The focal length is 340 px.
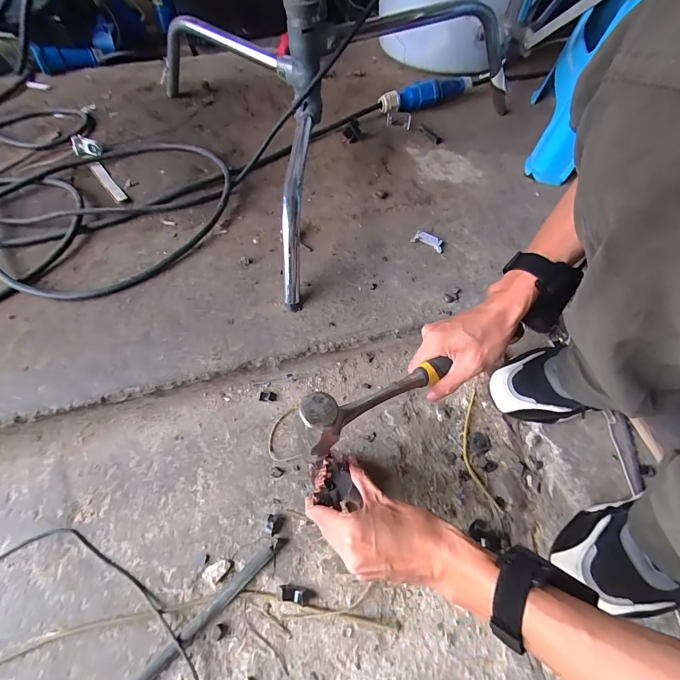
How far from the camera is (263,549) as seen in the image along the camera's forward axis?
1.325ft

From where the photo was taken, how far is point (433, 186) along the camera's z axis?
66.4 centimetres

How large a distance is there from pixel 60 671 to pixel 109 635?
0.168 feet

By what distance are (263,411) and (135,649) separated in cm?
28.3

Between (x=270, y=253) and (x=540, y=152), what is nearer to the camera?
(x=270, y=253)

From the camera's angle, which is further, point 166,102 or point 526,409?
point 166,102

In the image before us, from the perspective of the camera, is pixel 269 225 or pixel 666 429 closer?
pixel 666 429

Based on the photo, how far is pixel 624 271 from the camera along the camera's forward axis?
19.0 cm

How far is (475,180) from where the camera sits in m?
0.68

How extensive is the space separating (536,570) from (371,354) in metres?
0.32

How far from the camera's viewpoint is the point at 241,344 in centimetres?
48.3

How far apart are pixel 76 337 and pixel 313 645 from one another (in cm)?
50.2

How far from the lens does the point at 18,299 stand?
516 millimetres

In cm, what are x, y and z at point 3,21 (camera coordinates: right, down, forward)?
(-85.1, -80.4, 85.2)

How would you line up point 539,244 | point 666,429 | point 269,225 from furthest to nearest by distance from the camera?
point 269,225 → point 666,429 → point 539,244

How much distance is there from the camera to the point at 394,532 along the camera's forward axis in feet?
1.01

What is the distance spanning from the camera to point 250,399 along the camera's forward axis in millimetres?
495

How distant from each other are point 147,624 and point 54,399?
0.963ft

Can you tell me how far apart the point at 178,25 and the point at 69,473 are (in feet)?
2.70

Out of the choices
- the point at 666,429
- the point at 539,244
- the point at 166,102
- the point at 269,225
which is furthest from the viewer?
the point at 166,102

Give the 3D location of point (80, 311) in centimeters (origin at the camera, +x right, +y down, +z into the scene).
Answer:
(-39.2, -4.3, 50.9)

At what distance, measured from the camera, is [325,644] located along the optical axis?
367 mm

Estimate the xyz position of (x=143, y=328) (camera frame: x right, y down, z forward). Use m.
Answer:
(-0.288, -0.017, 0.494)
